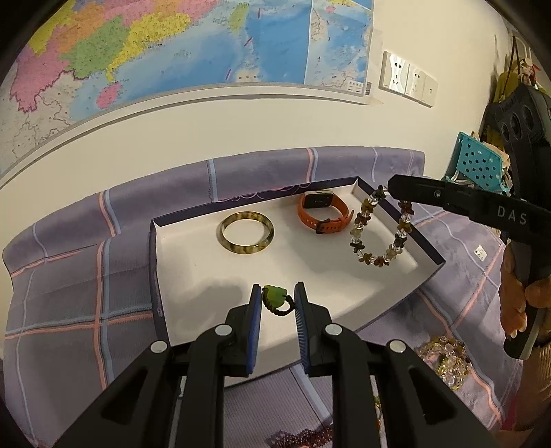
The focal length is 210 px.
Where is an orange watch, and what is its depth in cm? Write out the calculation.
Location: (312, 200)
Endpoints: (301, 194), (344, 228)
Size in the image = √((344 - 301)² + (228 - 194)²) = 55 px
Physical size ≈ 7.1 cm
Depth = focal length · physical size / size in the image = 210 · 7.1 / 55 = 27.1 cm
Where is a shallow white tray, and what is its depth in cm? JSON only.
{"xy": [203, 279], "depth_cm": 19.8}
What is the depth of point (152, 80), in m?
0.174
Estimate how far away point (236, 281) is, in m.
0.200
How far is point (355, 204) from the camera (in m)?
0.304
